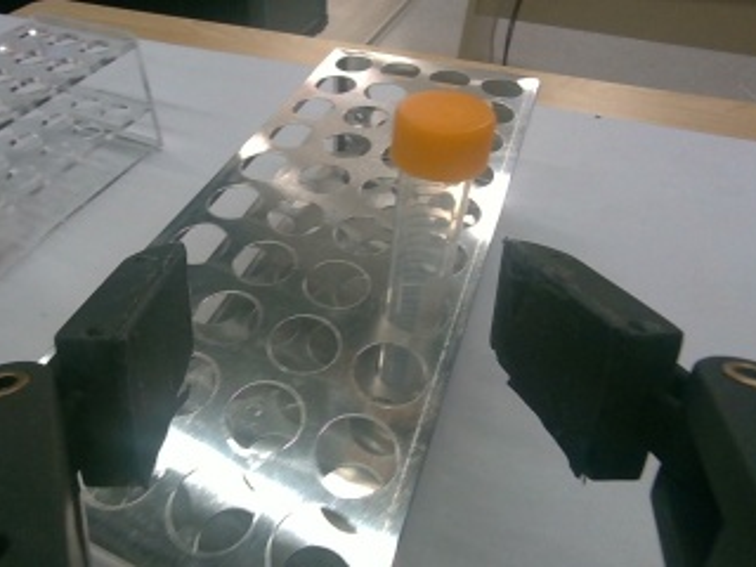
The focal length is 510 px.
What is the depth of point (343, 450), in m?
0.116
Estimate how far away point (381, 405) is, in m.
0.123
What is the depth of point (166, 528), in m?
0.106
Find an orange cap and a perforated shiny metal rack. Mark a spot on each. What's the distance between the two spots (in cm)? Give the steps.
Orange cap: pixel (445, 119), depth ≈ 10.3 cm
Perforated shiny metal rack: pixel (298, 442), depth ≈ 11.8 cm
Gap in the image plane ≈ 7.6 cm
Depth gap = 11.8 - 10.3 = 1.5 cm
Distance = √(gap in the image plane² + depth gap²) = √(7.6² + 1.5²) = 7.7 cm
